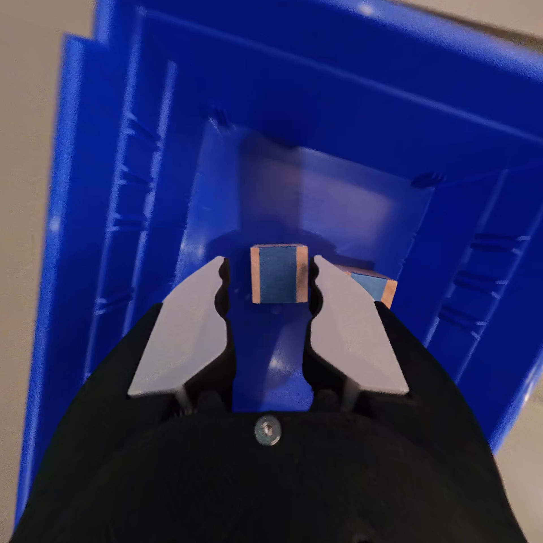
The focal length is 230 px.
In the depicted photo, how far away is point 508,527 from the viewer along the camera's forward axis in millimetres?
41

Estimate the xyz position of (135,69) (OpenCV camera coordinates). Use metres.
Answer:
(-0.060, -0.090, 0.101)

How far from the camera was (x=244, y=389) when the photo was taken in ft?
0.704

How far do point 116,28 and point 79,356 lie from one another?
5.87 inches

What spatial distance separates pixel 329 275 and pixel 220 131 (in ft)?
0.467

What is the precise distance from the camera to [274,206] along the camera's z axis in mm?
183

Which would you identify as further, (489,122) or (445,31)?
(489,122)

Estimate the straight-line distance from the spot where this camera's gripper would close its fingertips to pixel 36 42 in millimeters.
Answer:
235

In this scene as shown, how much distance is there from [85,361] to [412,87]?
0.207 meters

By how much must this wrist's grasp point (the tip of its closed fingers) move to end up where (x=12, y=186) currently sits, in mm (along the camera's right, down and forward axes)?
(-210, -63, 41)

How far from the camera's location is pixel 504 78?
82mm

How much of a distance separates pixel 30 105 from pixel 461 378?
347 millimetres

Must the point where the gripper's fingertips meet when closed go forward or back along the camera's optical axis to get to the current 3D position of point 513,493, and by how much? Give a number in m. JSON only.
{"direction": "forward", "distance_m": 0.087}

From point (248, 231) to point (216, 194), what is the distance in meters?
0.038

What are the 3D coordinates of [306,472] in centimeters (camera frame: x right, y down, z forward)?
(0.7, 3.9, 4.4)

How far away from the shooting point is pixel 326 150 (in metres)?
0.170

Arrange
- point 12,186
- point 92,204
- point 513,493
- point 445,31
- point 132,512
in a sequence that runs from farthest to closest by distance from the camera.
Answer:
point 513,493 → point 12,186 → point 92,204 → point 445,31 → point 132,512

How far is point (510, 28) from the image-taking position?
0.160 m

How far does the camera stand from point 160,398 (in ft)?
0.198

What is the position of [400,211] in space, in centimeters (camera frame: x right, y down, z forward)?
(10.3, -4.8, 18.2)

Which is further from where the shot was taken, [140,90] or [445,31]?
[140,90]

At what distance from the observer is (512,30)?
16.0 cm

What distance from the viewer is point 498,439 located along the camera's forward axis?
105 millimetres

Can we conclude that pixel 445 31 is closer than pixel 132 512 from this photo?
No

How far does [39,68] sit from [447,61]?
10.34 inches

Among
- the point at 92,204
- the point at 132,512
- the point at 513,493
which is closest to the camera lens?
the point at 132,512

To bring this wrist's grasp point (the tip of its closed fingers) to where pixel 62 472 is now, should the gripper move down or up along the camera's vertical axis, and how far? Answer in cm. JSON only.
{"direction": "down", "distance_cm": 4.8}
